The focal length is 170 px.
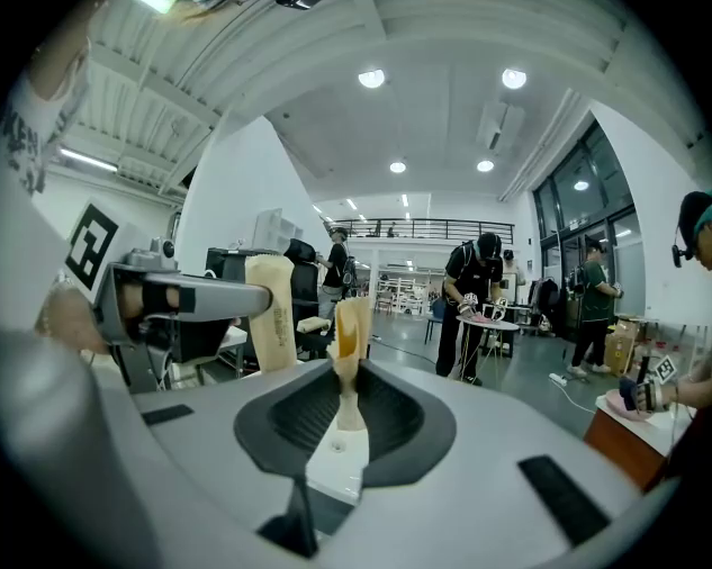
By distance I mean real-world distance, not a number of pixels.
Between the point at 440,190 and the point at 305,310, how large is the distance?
6.703 metres

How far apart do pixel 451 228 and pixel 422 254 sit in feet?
4.783

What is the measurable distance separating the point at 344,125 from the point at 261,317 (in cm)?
636.1

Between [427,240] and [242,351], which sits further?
[427,240]

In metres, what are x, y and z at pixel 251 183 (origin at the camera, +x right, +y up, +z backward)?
(-1.643, 1.567, -2.143)

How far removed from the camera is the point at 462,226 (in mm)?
5334

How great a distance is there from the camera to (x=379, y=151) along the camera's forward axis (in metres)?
4.890

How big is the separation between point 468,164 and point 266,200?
6.361 meters

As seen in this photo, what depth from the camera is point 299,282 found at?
1465 millimetres

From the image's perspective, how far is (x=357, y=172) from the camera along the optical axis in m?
5.951

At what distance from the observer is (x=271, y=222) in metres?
2.417

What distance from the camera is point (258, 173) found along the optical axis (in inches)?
87.77

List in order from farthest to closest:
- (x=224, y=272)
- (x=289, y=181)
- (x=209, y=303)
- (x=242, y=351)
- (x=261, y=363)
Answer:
(x=289, y=181)
(x=224, y=272)
(x=242, y=351)
(x=261, y=363)
(x=209, y=303)

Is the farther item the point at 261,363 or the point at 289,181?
the point at 289,181

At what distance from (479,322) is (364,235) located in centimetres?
607.0

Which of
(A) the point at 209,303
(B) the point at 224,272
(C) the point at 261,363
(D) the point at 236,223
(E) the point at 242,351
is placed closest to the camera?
(A) the point at 209,303

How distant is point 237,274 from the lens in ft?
4.078

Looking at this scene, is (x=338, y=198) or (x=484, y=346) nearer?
(x=484, y=346)

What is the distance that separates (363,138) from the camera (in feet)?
14.768

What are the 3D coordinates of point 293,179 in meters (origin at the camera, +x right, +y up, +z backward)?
(-1.341, 2.231, -3.100)

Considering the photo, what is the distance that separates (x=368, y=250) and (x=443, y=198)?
12.184ft

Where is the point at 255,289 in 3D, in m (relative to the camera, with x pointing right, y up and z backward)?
(-0.087, -0.005, -0.135)

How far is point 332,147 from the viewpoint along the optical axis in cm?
500.3
